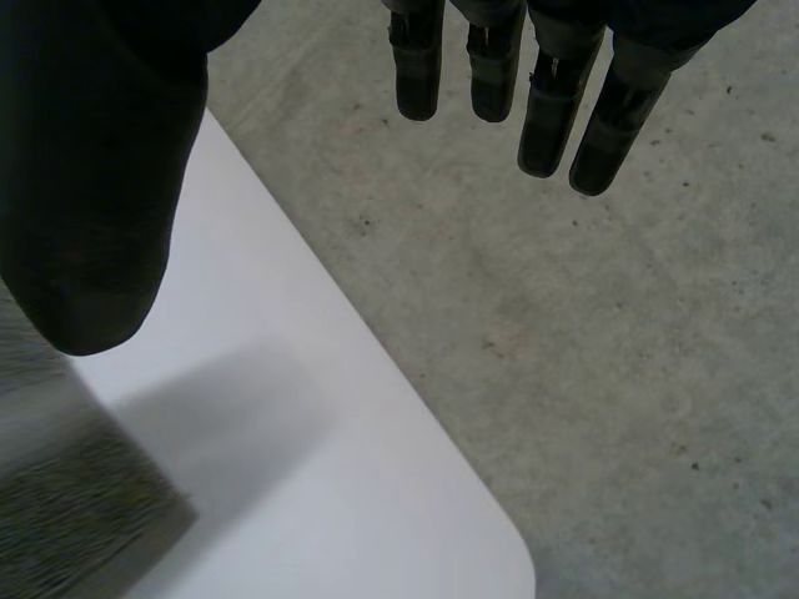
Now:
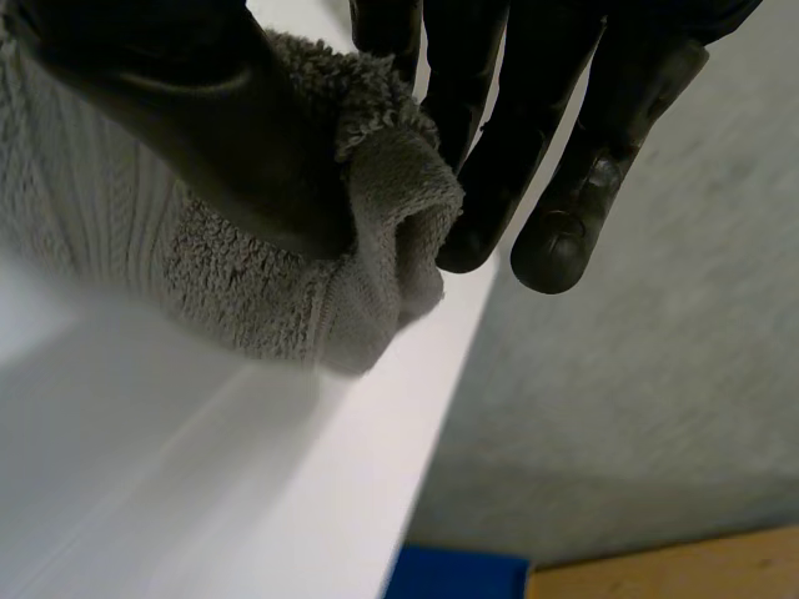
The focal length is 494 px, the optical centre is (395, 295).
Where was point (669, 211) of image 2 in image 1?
[714, 527]
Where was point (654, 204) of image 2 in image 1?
[697, 518]
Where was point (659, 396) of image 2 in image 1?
out of view
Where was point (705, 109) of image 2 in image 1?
[738, 429]
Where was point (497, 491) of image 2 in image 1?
out of view
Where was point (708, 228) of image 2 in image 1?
[762, 550]
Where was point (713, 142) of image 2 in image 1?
[751, 462]
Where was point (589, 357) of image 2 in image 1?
out of view
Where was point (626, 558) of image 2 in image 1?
out of view
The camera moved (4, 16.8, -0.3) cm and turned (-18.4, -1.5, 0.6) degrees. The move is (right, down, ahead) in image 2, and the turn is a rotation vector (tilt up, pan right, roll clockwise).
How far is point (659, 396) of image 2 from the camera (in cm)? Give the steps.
Match in image 1: out of view, so can't triangulate
Depth: about 68.3 cm
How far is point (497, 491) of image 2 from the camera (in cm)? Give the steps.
Match in image 1: out of view, so can't triangulate
Depth: about 87.4 cm
